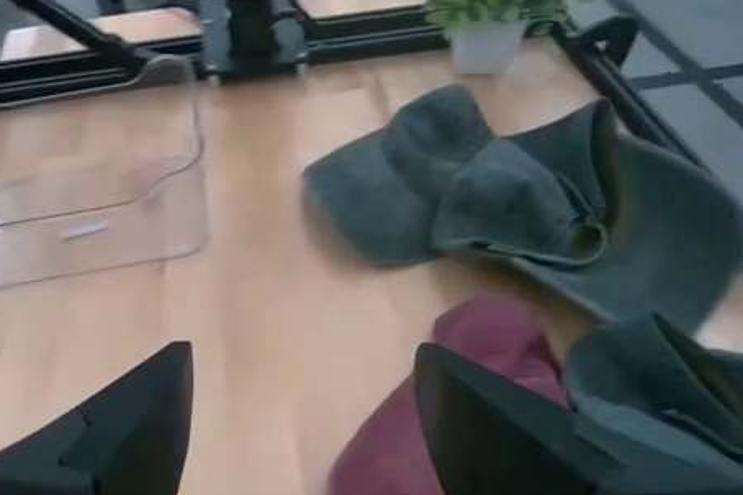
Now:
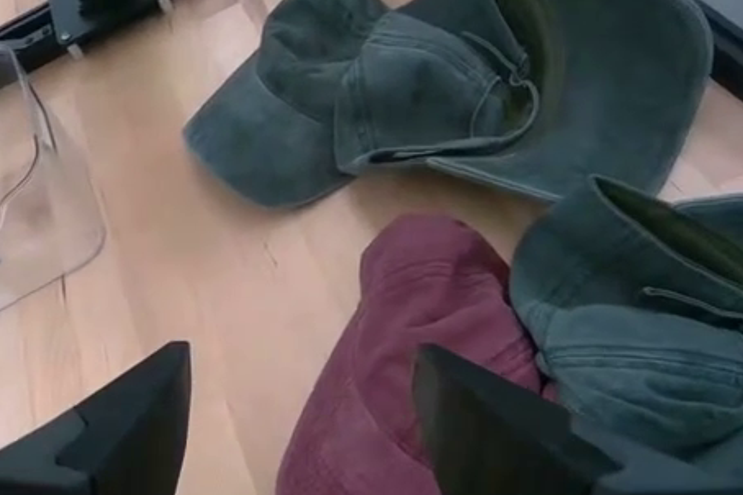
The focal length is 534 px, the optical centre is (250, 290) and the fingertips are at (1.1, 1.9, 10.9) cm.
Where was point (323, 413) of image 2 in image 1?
[382, 436]
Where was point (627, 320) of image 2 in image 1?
[656, 427]
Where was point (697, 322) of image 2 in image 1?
[711, 446]
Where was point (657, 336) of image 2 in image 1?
[677, 445]
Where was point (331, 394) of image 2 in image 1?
[393, 423]
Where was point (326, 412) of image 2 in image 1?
[386, 436]
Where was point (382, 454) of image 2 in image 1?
[427, 474]
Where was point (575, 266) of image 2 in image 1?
[616, 376]
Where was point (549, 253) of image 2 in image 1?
[596, 361]
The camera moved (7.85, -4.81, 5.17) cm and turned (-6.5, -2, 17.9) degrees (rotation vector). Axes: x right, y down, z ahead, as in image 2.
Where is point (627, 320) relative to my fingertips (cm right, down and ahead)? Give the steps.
In image 1: (656, 427)
Lens distortion: small
With the camera's turn undone = (656, 427) rotated by (6.5, 2, -17.9) degrees = (696, 232)
Shift in y = 232 - 320 = -88 px
Pixels from centre = 232 - 290 = -58 px
Depth = (focal length × move down - pixels from centre × move ahead) / shift = (534 × (-4.81) - (-58) × 5.17) / (-88) = (-2568.54 - (-299.86)) / (-88) = -2268.68 / (-88) = 25.8 cm
Right of the camera ≈ 18.5 cm
Down from the camera ≈ 1.5 cm
From the fingertips = (right, down, depth) - fingertips = (18.5, 1.5, 25.8) - (1.1, 1.9, 10.9) = (17.4, -0.4, 14.9) cm
Between the fingers? no
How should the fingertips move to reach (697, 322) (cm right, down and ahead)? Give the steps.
In image 1: (711, 446)
Lens distortion: small
With the camera's turn undone = (711, 446) rotated by (6.5, 2, -17.9) degrees = (756, 233)
Shift in y = 233 - 322 = -89 px
Pixels from centre = 233 - 290 = -57 px
Depth = (focal length × move down - pixels from centre × move ahead) / shift = (534 × (-4.81) - (-57) × 5.17) / (-89) = (-2568.54 - (-294.69)) / (-89) = -2273.85 / (-89) = 25.5 cm
Right of the camera ≈ 21.7 cm
Down from the camera ≈ 1.6 cm
From the fingertips = (right, down, depth) - fingertips = (21.7, 1.6, 25.5) - (1.1, 1.9, 10.9) = (20.6, -0.3, 14.6) cm
Between the fingers? no
